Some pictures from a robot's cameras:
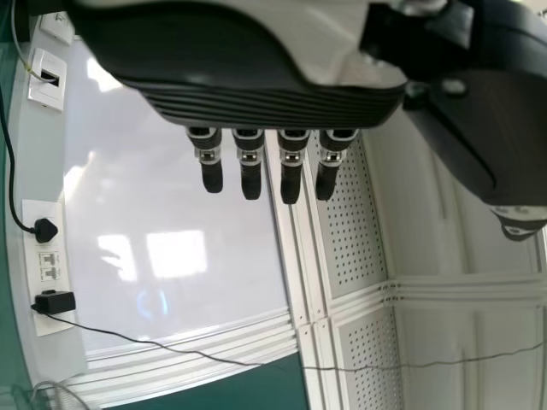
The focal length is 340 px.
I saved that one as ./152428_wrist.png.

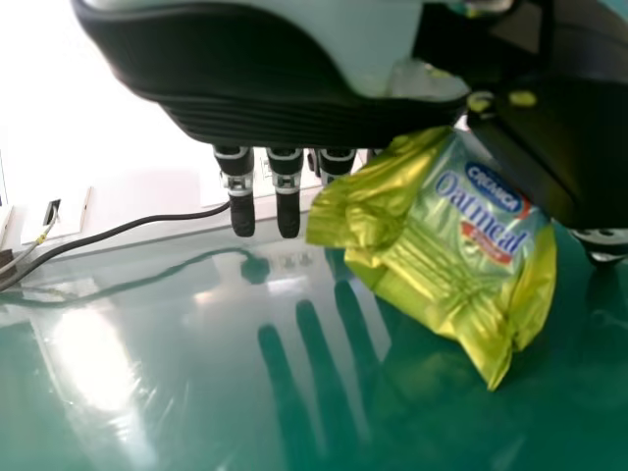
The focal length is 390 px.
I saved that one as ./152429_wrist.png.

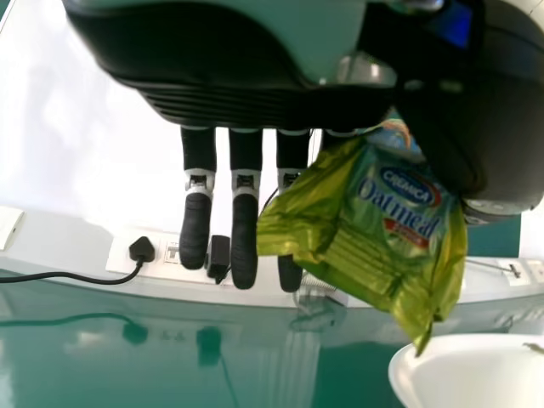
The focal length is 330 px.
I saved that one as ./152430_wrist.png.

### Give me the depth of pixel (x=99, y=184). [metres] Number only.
0.465

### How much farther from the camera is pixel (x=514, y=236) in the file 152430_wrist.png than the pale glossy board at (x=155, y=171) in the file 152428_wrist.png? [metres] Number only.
0.088

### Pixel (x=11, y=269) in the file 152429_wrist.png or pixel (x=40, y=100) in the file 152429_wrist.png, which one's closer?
pixel (x=11, y=269) in the file 152429_wrist.png

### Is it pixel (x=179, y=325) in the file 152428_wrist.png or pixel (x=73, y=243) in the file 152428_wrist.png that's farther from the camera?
pixel (x=179, y=325) in the file 152428_wrist.png

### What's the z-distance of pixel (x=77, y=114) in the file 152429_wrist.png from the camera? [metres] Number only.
0.454

